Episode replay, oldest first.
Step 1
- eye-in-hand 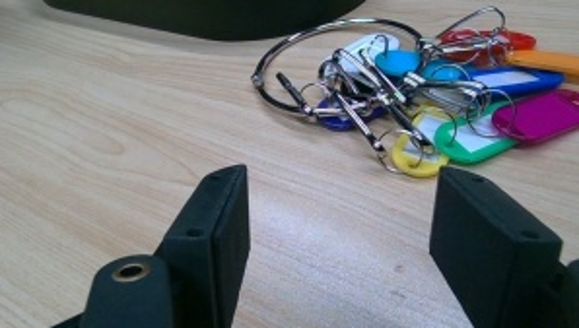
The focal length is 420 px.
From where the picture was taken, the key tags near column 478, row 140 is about 160 mm away.
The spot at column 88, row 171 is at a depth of 192 mm.
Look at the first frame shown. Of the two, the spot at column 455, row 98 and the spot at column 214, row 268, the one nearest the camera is the spot at column 214, row 268.
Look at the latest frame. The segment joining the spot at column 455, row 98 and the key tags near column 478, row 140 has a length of 20 mm.
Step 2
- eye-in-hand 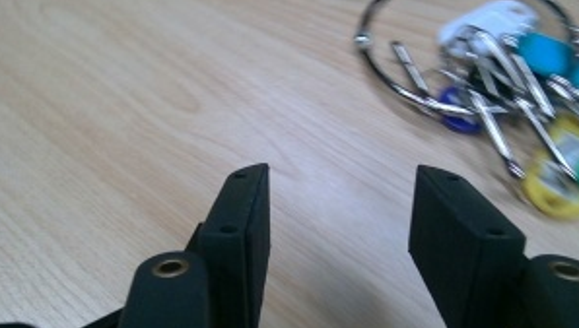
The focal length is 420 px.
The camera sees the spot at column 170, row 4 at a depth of 201 mm.
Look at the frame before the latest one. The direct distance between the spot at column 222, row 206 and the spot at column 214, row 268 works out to 13 mm.
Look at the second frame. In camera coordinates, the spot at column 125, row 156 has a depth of 157 mm.
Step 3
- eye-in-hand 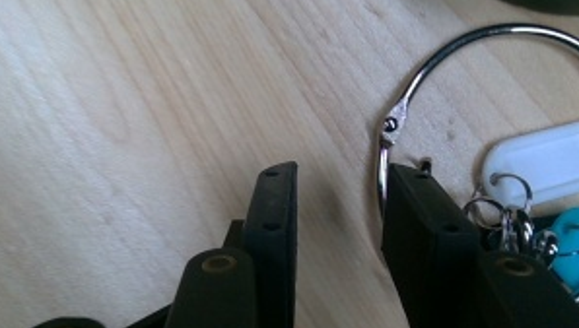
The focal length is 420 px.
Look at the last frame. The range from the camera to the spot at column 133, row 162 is 116 mm.
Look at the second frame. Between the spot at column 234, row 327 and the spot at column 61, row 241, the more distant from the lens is the spot at column 61, row 241.
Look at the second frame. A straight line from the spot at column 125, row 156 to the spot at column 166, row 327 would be 113 mm long.
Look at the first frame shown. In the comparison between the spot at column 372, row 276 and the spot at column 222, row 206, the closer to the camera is the spot at column 222, row 206.
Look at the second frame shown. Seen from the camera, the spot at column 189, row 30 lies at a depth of 191 mm.
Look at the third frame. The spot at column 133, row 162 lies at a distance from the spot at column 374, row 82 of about 71 mm.
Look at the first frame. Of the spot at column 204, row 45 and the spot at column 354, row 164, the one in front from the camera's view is the spot at column 354, row 164.
